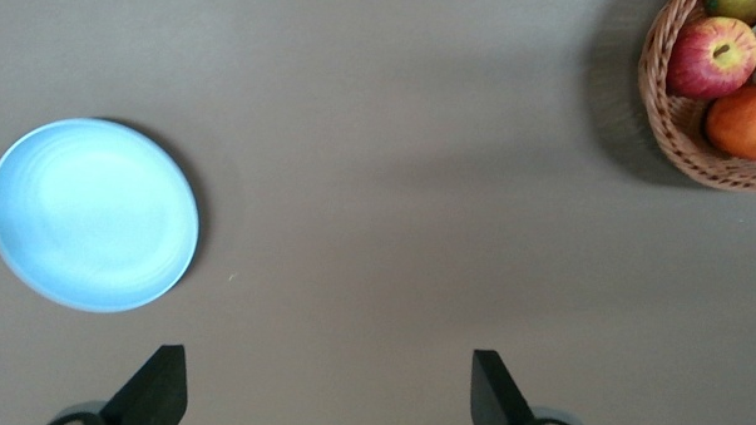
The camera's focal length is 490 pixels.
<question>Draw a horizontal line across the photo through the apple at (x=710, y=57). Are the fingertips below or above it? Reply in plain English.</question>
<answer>The fingertips appear below the apple at (x=710, y=57) in the photo.</answer>
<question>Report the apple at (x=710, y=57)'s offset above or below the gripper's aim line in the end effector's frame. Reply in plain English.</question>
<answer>Nudge it 0.159 m up.</answer>
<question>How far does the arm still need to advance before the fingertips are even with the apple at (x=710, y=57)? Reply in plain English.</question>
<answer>I'd say 0.273 m.</answer>
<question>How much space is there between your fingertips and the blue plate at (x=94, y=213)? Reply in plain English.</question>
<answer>Approximately 0.423 m.</answer>
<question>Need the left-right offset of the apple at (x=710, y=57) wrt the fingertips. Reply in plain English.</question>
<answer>Approximately 0.317 m right.</answer>
